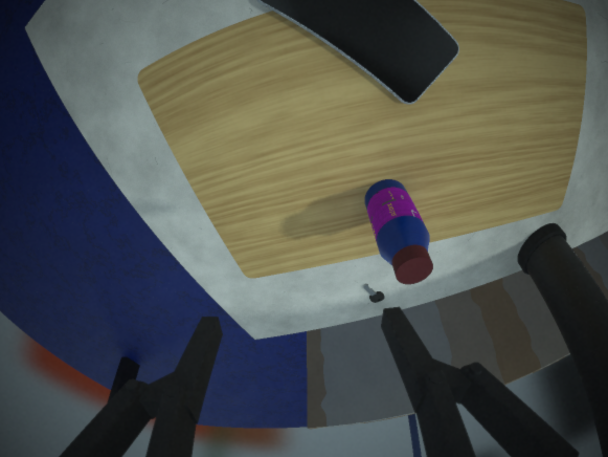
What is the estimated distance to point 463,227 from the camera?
0.292 meters

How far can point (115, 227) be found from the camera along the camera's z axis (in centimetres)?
107.0

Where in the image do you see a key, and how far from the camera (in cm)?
[374, 295], 36.2 cm

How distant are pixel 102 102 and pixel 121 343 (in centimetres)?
243.4

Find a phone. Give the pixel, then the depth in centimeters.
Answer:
(369, 29), 16.2 centimeters

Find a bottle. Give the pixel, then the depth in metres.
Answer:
[399, 231], 0.202 metres

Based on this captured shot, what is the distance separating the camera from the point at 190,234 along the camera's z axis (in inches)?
11.67

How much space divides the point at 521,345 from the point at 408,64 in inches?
26.71

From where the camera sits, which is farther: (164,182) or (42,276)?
(42,276)

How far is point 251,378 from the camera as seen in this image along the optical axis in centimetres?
217.1

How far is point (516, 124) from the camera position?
8.13 inches

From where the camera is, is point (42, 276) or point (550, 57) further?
point (42, 276)

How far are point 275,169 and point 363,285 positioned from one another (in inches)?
7.72

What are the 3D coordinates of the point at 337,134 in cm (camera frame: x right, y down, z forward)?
(2.9, -8.0, 22.6)

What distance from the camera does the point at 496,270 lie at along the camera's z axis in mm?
345

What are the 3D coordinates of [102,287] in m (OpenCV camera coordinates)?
(-1.248, 0.359, 1.370)

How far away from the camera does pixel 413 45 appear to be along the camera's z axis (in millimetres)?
167

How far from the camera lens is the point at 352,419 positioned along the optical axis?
0.532 metres

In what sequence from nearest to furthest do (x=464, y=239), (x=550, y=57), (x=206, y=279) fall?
(x=550, y=57) → (x=464, y=239) → (x=206, y=279)

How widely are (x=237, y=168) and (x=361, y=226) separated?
0.463 feet
